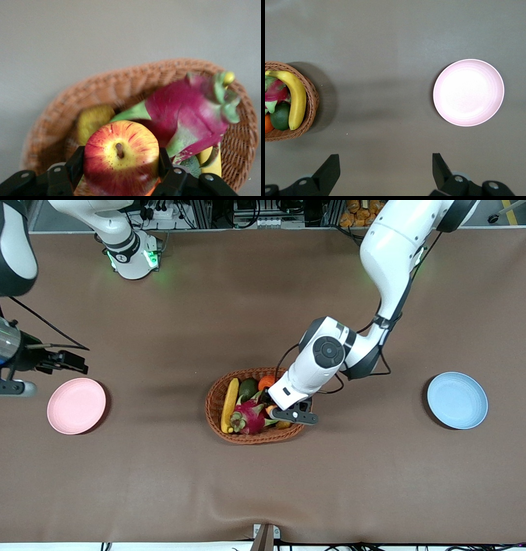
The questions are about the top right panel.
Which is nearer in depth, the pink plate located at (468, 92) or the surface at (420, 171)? pink plate located at (468, 92)
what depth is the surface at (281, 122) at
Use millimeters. 498
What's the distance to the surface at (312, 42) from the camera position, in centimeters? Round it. 50
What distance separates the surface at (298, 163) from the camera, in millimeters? 594
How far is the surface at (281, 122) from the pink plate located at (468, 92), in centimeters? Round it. 59
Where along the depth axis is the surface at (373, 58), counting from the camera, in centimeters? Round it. 49
